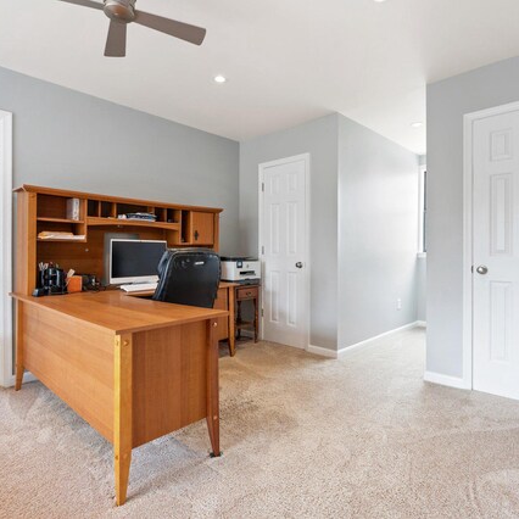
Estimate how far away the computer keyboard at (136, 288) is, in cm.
314.8
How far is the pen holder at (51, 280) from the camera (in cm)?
279.7
